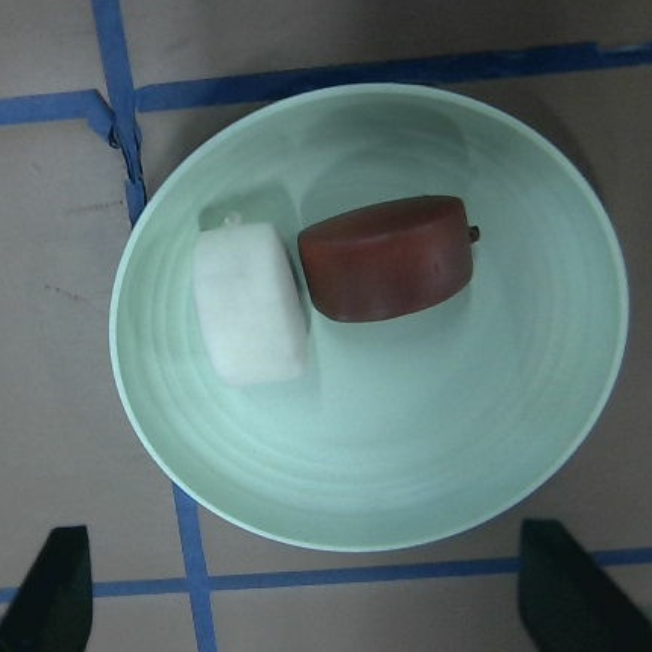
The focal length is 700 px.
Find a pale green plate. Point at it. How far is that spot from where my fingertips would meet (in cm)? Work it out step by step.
Where the fingertips would meet: at (299, 542), depth ≈ 16.0 cm
Pale green plate: at (425, 420), depth ≈ 30.6 cm
Ahead = object depth - fingertip depth = 30.6 - 16.0 = 14.6 cm
Right of the fingertips ≈ 6.6 cm
Down from the fingertips ≈ 0.0 cm
Distance = √(ahead² + right² + down²) = √(14.6² + 6.6² + 0.0²) = 16.0 cm
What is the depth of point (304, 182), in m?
0.27
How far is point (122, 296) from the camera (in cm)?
25.8
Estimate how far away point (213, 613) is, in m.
0.36
